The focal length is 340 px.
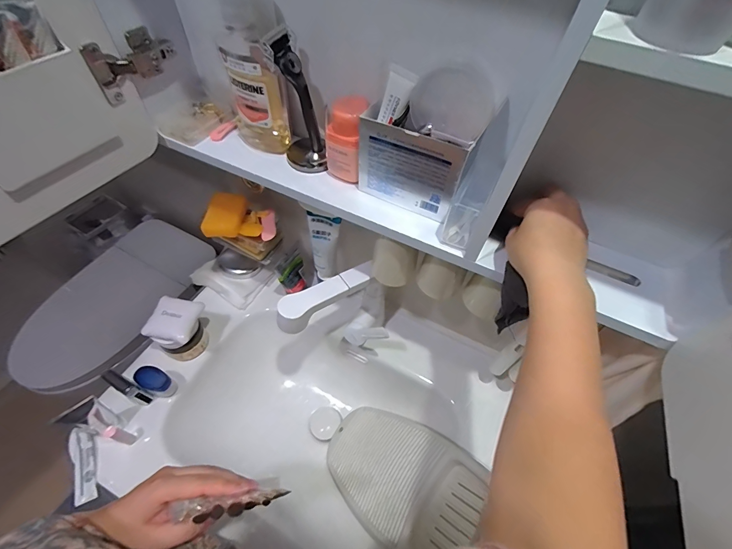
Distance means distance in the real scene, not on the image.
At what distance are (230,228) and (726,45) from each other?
1.939 feet

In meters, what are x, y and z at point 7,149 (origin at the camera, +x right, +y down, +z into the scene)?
(-0.426, -0.148, 0.403)

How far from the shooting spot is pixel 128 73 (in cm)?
39.8

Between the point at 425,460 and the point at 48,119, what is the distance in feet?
2.24

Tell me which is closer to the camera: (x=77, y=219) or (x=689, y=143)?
(x=689, y=143)

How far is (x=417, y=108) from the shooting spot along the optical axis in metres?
0.37

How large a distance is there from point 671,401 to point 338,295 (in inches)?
14.95

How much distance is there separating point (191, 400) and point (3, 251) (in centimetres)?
188.9

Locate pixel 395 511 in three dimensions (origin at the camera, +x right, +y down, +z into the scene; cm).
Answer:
(4.5, 36.3, 52.0)

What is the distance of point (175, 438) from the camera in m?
0.60

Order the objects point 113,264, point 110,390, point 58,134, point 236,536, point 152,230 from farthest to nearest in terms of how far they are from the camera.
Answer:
point 152,230 > point 113,264 > point 110,390 > point 236,536 > point 58,134

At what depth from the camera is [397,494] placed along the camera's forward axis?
53.6 cm

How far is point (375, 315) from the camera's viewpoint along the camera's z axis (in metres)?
0.64

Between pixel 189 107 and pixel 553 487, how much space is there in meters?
0.59

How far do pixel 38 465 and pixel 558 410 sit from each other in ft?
5.89

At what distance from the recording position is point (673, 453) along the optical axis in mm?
282

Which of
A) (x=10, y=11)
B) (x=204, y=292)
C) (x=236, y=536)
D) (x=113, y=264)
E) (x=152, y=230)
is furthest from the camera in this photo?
(x=152, y=230)

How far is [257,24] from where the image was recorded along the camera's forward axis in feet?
1.22

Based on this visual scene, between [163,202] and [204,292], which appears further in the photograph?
[163,202]

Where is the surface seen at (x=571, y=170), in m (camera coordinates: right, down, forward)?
(0.224, -0.114, 0.371)

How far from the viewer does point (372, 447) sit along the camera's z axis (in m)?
0.62

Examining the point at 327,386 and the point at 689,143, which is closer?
the point at 689,143

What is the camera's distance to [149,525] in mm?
321
